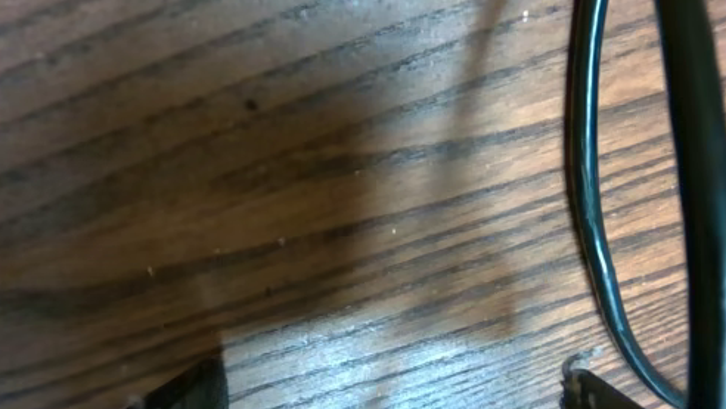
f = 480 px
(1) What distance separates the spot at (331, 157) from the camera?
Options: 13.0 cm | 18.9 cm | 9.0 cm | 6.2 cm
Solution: 9.0 cm
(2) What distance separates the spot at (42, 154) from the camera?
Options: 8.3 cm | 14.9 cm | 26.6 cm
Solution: 8.3 cm
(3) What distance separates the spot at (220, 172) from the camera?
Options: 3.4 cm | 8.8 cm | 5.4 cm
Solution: 8.8 cm
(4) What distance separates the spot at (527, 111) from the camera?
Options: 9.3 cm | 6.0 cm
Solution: 9.3 cm
